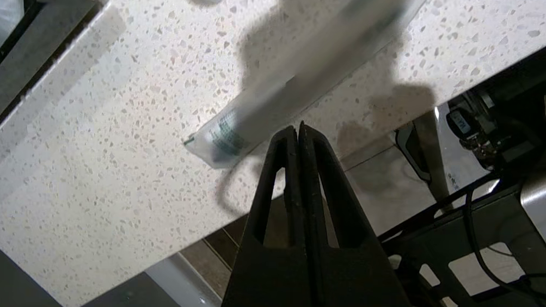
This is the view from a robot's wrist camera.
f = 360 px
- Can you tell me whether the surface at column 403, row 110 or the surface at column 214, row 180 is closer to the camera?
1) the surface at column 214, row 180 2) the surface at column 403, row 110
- 2)
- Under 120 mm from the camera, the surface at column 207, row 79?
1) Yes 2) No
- 2)
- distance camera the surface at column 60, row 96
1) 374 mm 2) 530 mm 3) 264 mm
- 3)
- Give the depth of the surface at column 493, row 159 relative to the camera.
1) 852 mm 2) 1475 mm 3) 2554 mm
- 1)
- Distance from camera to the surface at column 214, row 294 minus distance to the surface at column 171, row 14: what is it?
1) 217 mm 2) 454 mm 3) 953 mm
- 2)
